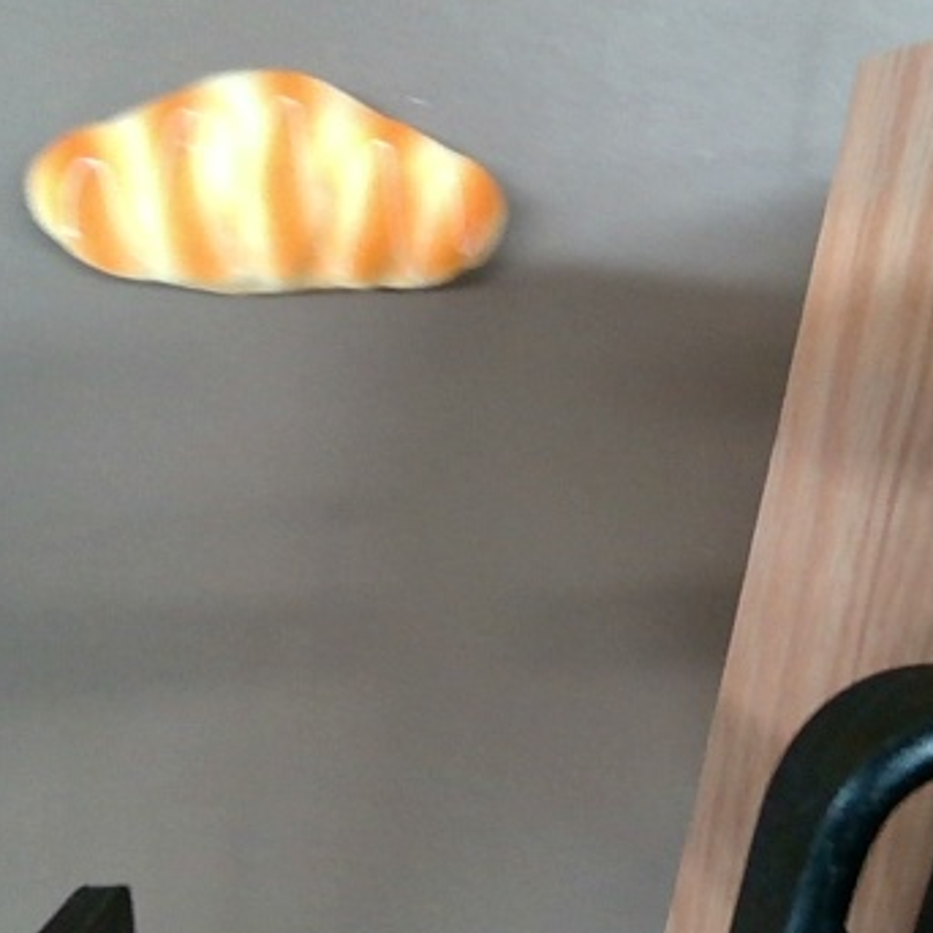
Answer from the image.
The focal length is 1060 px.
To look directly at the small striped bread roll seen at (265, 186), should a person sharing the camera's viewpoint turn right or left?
left
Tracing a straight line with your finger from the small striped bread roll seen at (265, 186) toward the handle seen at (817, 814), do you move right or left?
right
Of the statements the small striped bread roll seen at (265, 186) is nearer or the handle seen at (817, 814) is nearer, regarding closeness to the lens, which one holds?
the handle is nearer
